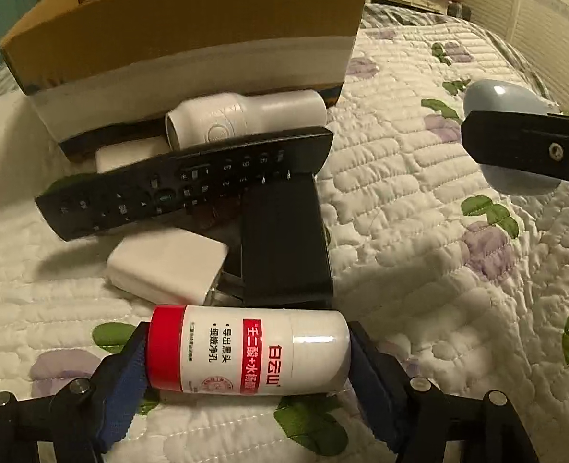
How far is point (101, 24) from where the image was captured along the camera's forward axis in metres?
0.098

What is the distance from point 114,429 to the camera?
0.057 m

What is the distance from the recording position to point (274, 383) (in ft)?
0.315

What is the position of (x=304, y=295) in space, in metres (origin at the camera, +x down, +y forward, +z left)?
(0.026, 0.118, -0.008)

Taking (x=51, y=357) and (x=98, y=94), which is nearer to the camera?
(x=51, y=357)

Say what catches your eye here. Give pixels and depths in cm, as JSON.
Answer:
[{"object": "white charger block", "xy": [169, 269], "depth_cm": 12.7}, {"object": "black box", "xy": [283, 247], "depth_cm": 12.6}, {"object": "black remote", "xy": [183, 182], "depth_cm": 13.2}, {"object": "red cap", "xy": [166, 348], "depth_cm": 9.0}]

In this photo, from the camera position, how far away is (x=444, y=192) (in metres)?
0.175

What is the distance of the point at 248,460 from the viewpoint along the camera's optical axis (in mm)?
92

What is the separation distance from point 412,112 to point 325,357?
8.20 inches

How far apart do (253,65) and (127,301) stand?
14.9cm

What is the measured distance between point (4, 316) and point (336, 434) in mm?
175

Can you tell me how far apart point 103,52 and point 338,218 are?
0.518 ft

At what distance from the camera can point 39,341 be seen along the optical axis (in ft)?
0.320

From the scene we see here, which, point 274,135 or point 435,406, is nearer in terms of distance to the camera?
point 435,406

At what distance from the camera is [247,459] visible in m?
0.092

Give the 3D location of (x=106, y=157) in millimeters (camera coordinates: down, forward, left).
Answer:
(-47, 152, 106)

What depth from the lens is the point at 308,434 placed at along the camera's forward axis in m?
0.101
